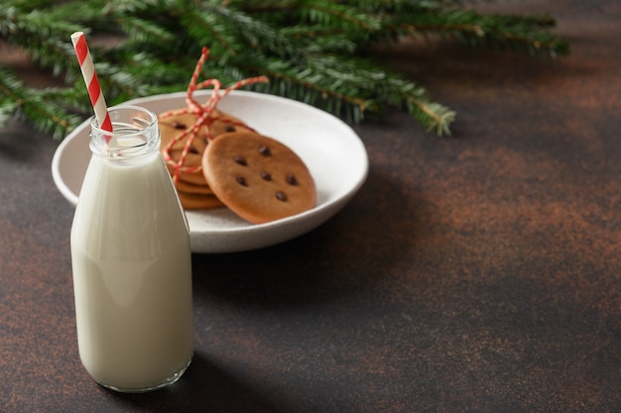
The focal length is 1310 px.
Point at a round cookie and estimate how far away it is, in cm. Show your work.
Pixel: (258, 176)
Opposite edges: (205, 152), (314, 204)
Size in the image = √((314 − 205)² + (204 − 152)²) = 121 px
Physical size ≈ 7.6 cm
Distance from the camera = focal length × physical size ÷ size in the image = 1310 × 7.6 ÷ 121 = 82.3 cm
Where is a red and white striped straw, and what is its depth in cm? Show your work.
Pixel: (92, 82)
Opposite edges: (75, 32), (108, 142)
Size in the image = √((108 − 75)² + (142 − 32)²) = 115 px
Physical size ≈ 5.5 cm
Distance from the camera = focal length × physical size ÷ size in the image = 1310 × 5.5 ÷ 115 = 62.7 cm
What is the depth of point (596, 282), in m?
0.788
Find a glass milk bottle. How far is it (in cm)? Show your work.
Pixel: (131, 260)
Opposite edges: (125, 106), (137, 391)
Size in the image = √((137 − 125)² + (391 − 106)²) = 285 px
Physical size ≈ 14.3 cm
Distance from the camera = focal length × physical size ÷ size in the image = 1310 × 14.3 ÷ 285 = 65.7 cm
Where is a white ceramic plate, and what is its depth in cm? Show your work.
Pixel: (275, 123)
Opposite edges: (52, 167), (367, 164)
Size in the image = √((367 − 52)² + (167 − 164)²) = 315 px
Physical size ≈ 21.1 cm
Distance from the camera = focal length × physical size ÷ size in the image = 1310 × 21.1 ÷ 315 = 87.7 cm
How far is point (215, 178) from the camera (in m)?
0.797
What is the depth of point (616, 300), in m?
0.771
